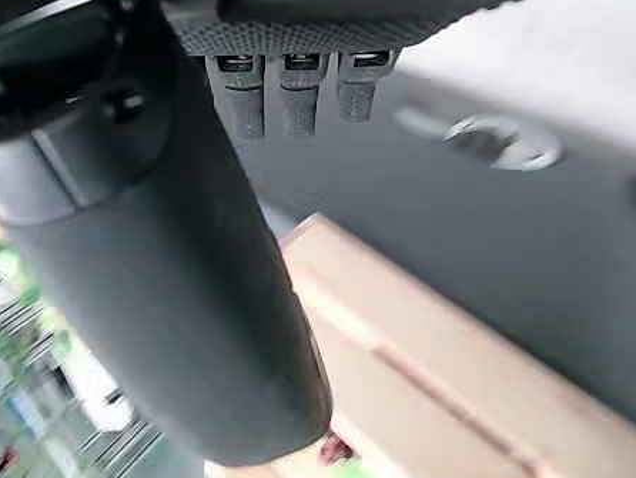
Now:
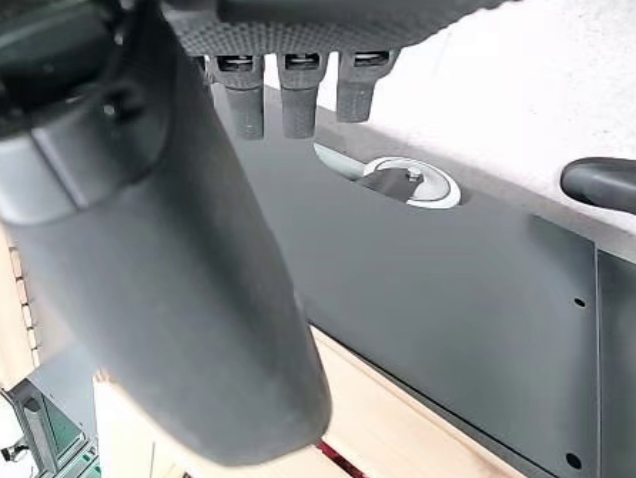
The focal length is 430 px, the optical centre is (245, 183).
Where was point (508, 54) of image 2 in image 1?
[612, 3]
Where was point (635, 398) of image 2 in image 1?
out of view
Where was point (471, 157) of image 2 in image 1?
[568, 116]
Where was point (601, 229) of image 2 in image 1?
out of view
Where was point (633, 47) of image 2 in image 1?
out of view
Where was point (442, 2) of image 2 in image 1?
on the gripper
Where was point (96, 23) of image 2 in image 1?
on the gripper
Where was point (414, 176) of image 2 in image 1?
[503, 137]
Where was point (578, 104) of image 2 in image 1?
out of view
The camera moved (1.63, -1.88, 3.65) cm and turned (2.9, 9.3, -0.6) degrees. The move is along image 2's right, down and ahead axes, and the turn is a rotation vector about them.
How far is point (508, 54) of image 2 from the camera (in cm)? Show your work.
Same point in image 1: (612, 3)
Lens distortion: small
Without the rotation = (612, 3) rotated by (-2.9, -9.3, 0.6) degrees = (502, 49)
Parallax in x = 502 − 508 = -6 px, too small to triangulate
Estimated depth ≈ 54.7 cm
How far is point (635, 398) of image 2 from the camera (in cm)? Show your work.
Same point in image 1: out of view, so can't triangulate
Estimated depth ≈ 38.2 cm
